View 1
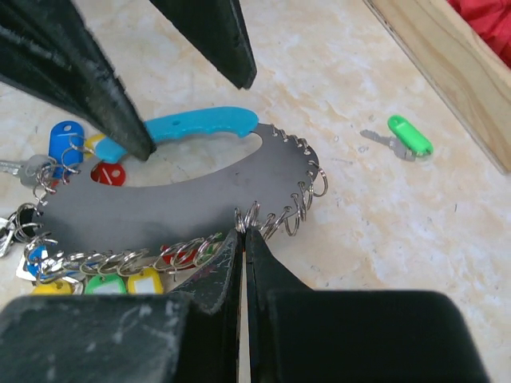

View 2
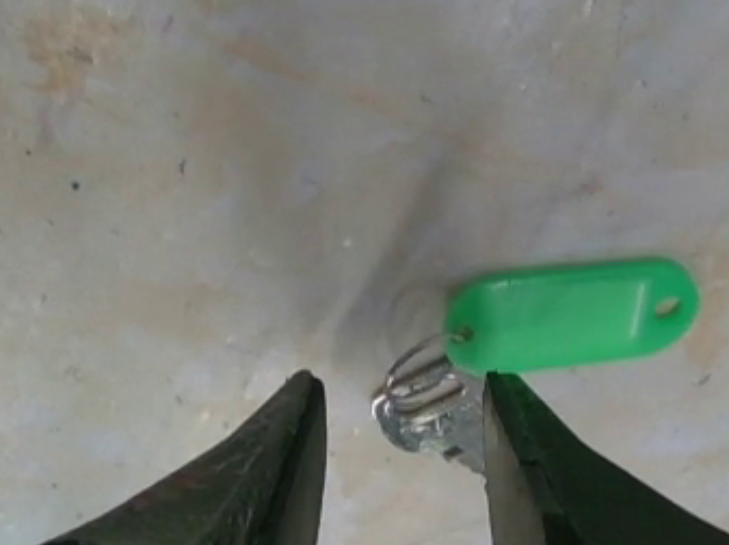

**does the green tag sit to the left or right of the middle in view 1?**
Left

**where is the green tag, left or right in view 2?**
Right

